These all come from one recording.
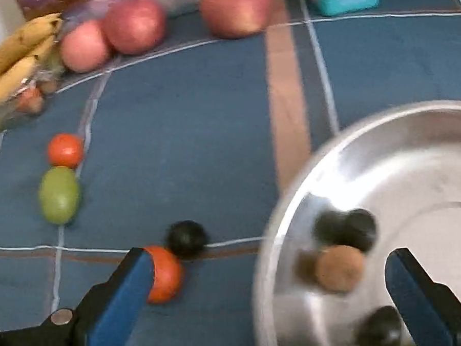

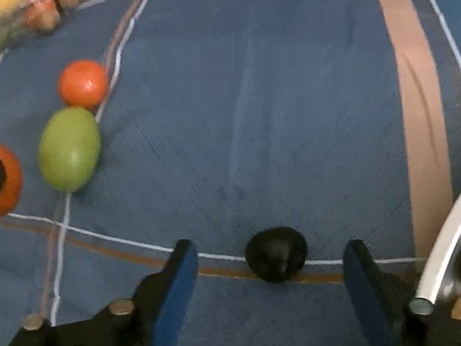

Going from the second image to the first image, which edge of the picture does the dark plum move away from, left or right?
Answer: right
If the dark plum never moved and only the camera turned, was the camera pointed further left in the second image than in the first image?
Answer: yes
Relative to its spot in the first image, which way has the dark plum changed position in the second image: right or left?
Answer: right
